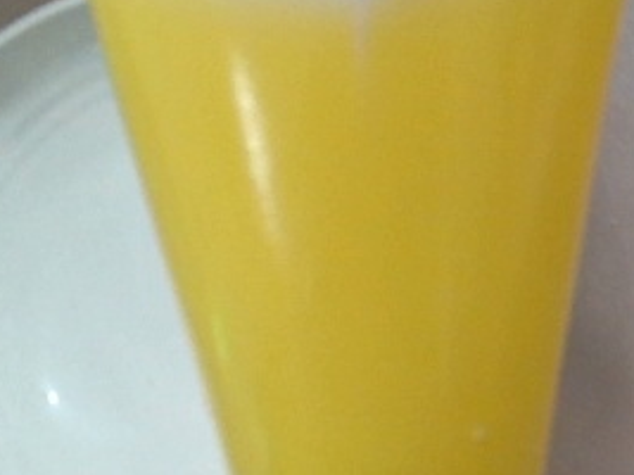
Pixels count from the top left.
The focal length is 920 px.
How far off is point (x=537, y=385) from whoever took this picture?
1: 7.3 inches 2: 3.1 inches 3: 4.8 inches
1: 7.3 inches
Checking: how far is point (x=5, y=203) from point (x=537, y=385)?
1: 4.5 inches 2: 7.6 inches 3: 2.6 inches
2: 7.6 inches
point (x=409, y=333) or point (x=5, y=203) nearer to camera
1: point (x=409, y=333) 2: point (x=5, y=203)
1: point (x=409, y=333)
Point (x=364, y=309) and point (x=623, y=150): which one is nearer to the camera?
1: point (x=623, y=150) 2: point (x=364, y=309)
2: point (x=364, y=309)
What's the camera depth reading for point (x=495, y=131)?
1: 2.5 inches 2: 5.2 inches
2: 5.2 inches
